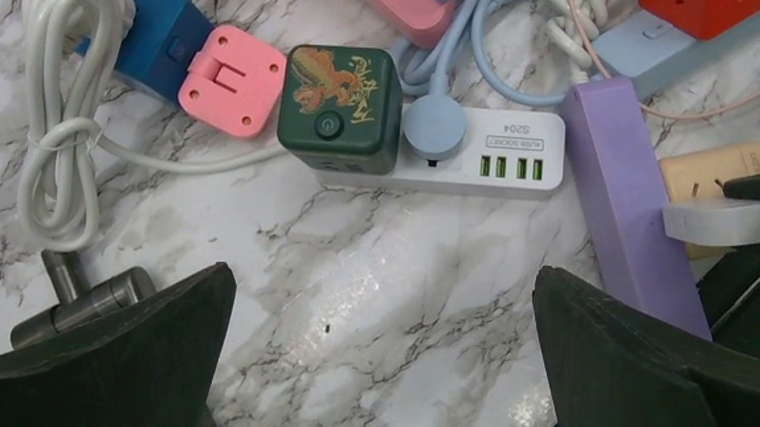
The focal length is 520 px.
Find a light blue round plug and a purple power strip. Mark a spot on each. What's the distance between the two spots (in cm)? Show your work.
Light blue round plug: pixel (434, 118), depth ≈ 30.0 cm
Purple power strip: pixel (646, 272), depth ≈ 27.0 cm
Offset in the image plane ≈ 13.9 cm
Depth offset = 30.0 - 27.0 = 3.0 cm
Distance = √(offset in the image plane² + depth offset²) = √(13.9² + 3.0²) = 14.2 cm
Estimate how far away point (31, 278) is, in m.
0.360
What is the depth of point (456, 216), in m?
0.341
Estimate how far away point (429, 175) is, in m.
0.315
